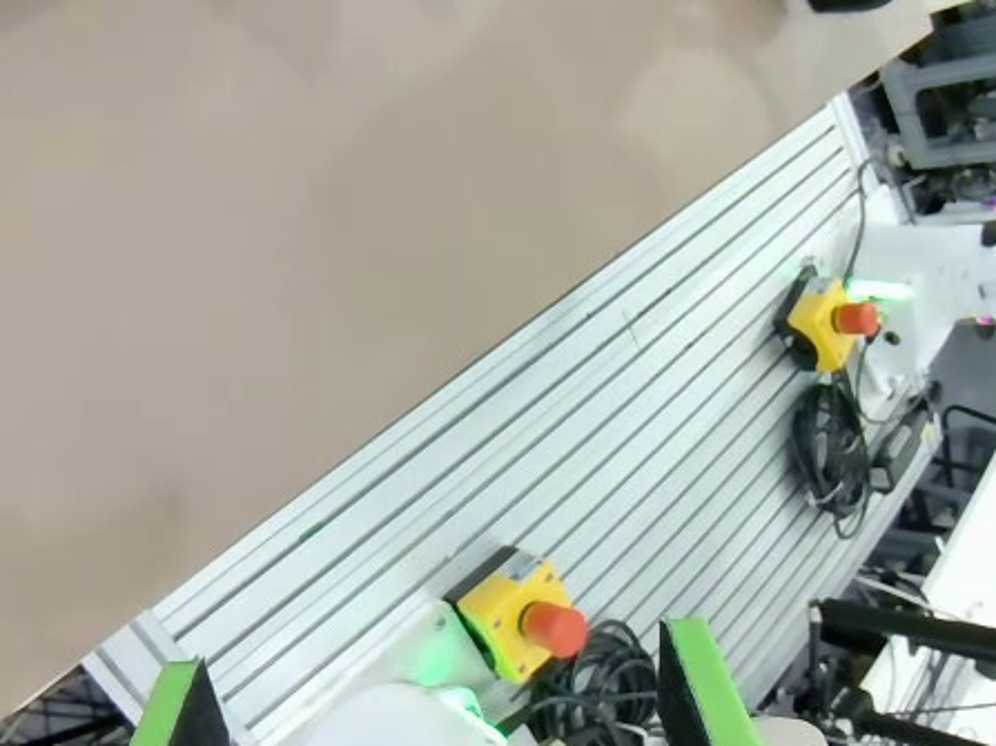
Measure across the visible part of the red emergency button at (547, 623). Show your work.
Actual size ≈ 5.1 cm
Edges: (524, 612), (584, 642)
Size in pixels = √((584 − 524)² + (642 − 612)²) = 67 px
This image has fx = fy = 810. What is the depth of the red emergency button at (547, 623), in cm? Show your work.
Distance = focal length × actual size ÷ size in pixels = 810 × 5.1 ÷ 67 = 61.7 cm
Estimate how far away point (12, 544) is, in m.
0.342
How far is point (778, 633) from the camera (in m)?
0.894
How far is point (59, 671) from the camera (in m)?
0.357
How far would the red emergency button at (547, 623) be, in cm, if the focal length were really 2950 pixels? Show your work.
Distance = focal length × actual size ÷ size in pixels = 2950 × 5.1 ÷ 67 = 224.6 cm
